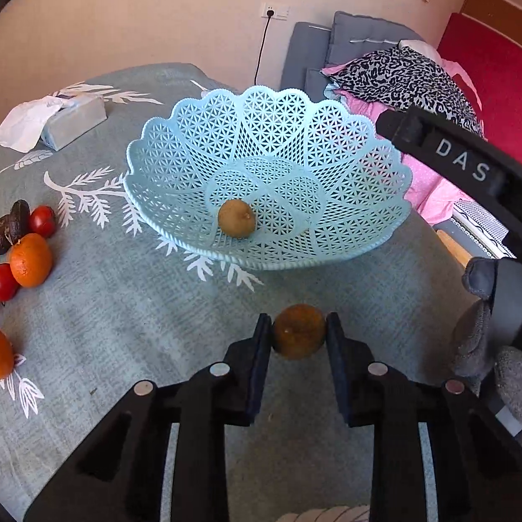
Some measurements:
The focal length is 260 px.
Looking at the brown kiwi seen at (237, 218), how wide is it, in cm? Around 2.7 cm
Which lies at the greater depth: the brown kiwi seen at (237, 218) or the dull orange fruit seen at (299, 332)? The brown kiwi
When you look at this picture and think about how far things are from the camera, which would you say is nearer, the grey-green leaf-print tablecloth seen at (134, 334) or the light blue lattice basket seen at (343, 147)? The grey-green leaf-print tablecloth
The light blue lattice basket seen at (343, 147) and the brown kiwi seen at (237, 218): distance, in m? Around 0.136 m
